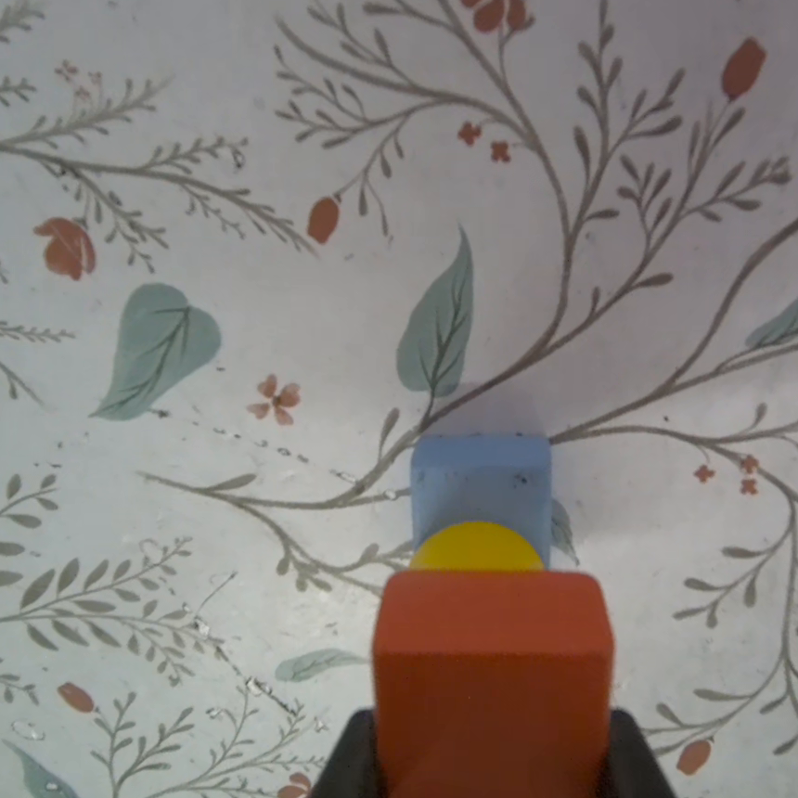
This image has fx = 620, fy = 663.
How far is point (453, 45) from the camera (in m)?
0.116
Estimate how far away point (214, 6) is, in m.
0.114
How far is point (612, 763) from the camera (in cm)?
7.9
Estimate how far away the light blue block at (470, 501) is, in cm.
12.5
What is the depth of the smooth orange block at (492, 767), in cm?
7.9
